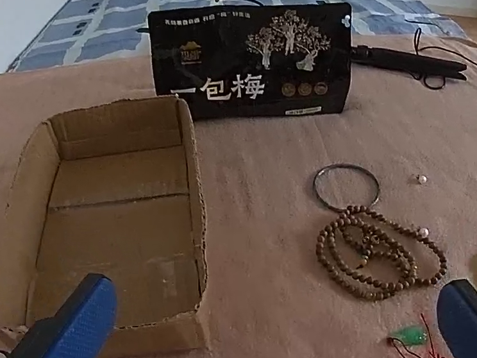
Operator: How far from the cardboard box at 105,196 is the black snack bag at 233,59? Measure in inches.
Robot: 8.3 in.
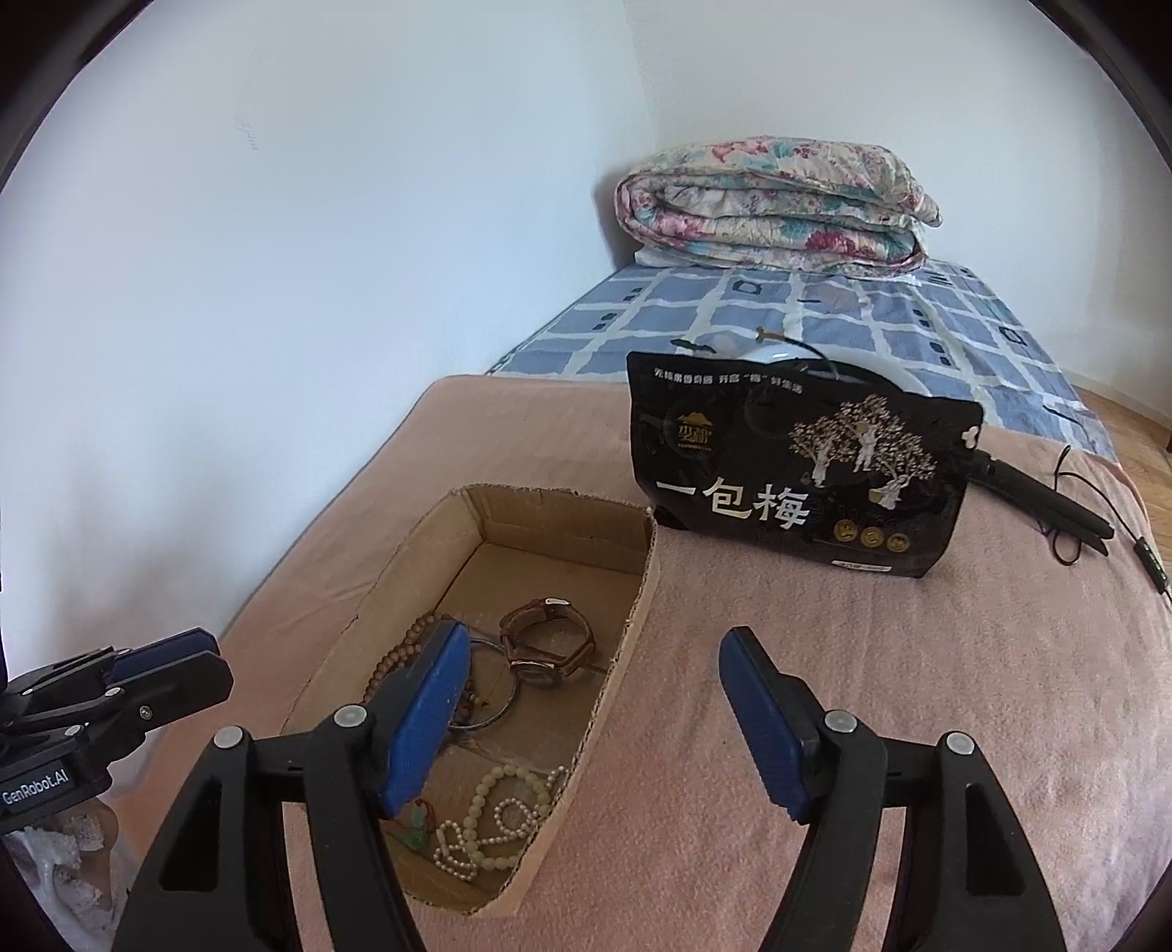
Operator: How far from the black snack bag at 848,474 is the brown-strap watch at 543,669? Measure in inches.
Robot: 9.0 in.
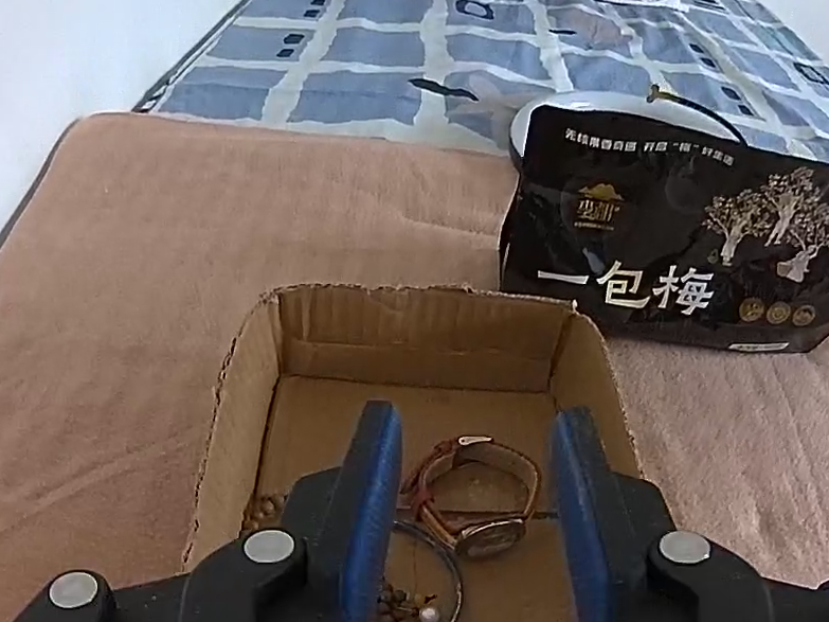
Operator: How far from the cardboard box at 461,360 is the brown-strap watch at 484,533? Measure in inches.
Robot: 3.9 in.
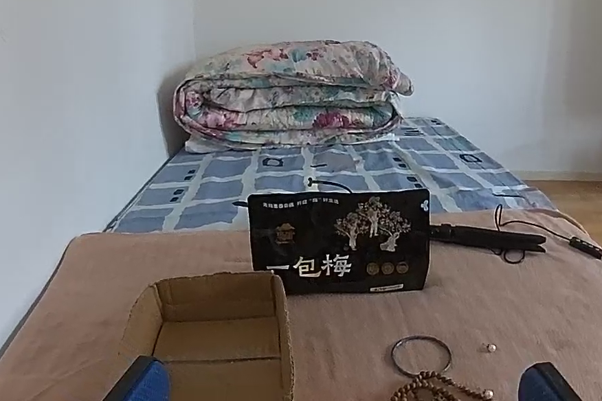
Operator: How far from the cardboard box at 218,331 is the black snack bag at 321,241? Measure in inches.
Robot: 6.9 in.
